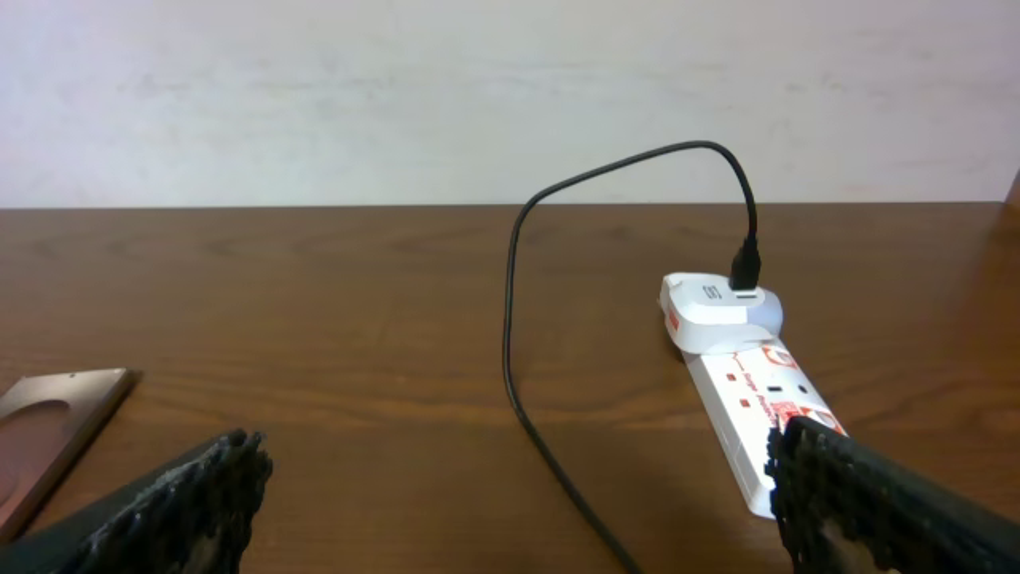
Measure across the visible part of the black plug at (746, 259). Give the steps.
Real span: about 3.6 cm
Opposite edges: (741, 290), (751, 237)
Apparent span = sqrt((751 - 741)^2 + (290 - 237)^2) = 54 px
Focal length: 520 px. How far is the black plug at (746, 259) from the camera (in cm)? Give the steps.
Distance = focal length * real span / apparent span = 520 * 3.6 / 54 = 34.7 cm
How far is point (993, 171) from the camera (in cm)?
58.2
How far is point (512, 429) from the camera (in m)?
0.317
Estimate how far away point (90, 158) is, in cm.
59.7
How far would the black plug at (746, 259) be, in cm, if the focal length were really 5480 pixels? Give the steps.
Distance = focal length * real span / apparent span = 5480 * 3.6 / 54 = 365.3 cm
